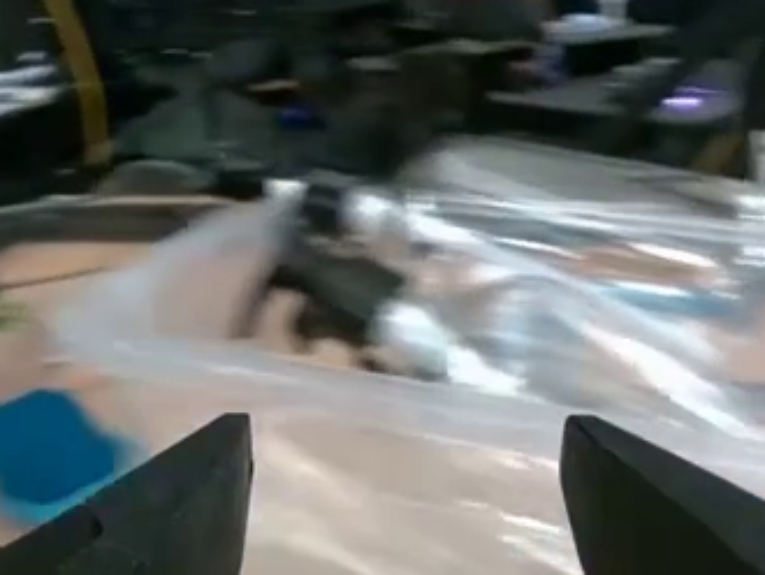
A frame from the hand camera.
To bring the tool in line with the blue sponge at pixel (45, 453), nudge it left.
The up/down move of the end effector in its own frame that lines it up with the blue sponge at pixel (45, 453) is 14.8 centimetres down.
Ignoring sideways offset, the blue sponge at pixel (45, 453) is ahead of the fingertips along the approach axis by 25.4 centimetres.
